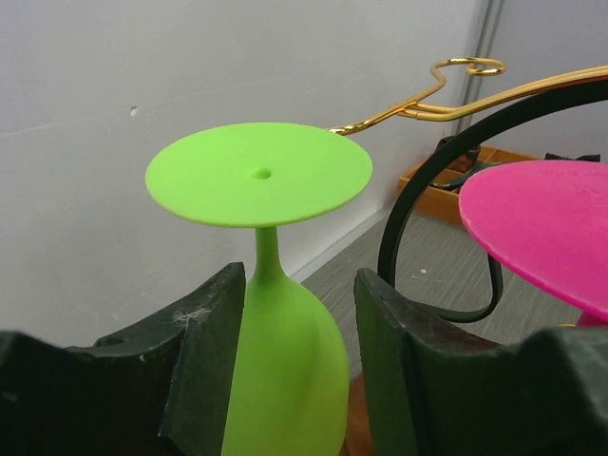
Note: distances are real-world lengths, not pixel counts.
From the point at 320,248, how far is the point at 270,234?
386mm

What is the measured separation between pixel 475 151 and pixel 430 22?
0.695 feet

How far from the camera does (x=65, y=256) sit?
0.249 metres

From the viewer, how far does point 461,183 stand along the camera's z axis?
1.858 feet

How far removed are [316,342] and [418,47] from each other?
51.8 cm

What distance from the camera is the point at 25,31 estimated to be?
193mm

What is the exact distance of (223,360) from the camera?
11.1cm

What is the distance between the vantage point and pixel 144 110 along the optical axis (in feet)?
0.847

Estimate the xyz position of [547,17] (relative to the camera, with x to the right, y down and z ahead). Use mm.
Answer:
(424, -369, 641)

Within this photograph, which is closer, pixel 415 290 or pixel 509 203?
pixel 509 203

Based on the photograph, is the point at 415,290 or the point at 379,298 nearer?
the point at 379,298

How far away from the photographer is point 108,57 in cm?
22.8

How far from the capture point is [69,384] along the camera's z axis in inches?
1.71

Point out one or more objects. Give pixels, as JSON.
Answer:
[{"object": "lime-green plastic wine glass", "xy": [258, 175]}]

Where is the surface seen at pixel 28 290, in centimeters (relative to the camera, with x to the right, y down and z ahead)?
(-17.8, 3.9, 23.8)

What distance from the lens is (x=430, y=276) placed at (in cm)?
47.0

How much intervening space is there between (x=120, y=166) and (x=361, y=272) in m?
0.202

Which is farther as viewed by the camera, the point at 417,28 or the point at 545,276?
the point at 417,28
